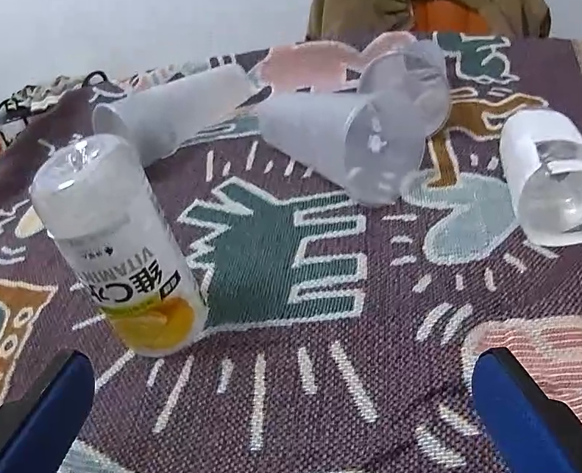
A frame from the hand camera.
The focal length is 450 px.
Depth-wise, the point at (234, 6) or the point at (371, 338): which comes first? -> the point at (371, 338)
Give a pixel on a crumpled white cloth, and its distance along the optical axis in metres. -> crumpled white cloth not visible
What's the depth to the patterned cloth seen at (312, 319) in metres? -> about 0.273m
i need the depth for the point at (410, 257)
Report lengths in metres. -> about 0.298m
